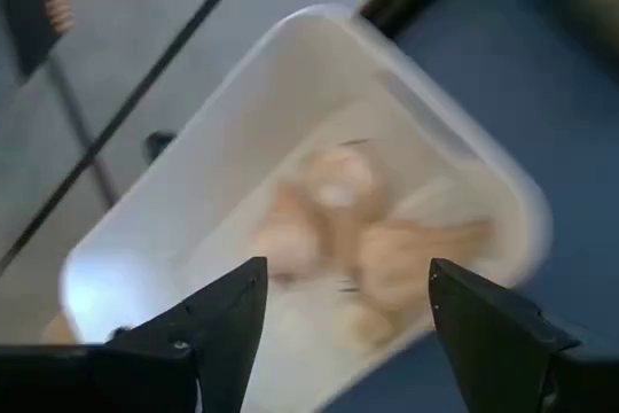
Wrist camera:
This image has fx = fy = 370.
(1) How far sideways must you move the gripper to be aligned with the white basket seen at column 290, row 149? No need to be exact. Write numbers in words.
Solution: Left one inch.
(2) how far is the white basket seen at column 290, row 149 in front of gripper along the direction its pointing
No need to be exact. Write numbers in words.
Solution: Six inches.
